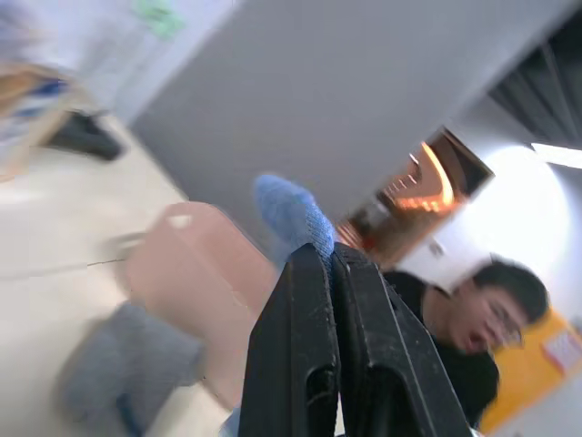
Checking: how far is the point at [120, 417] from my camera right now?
26.1 cm

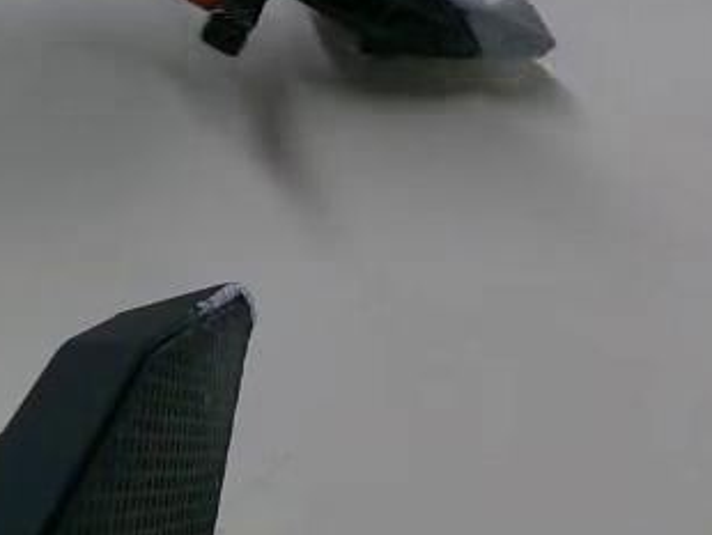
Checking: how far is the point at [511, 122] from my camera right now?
30.5 cm

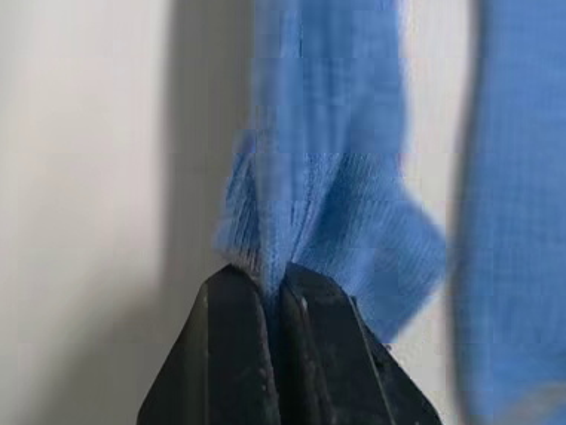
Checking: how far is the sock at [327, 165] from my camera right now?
10.1 cm

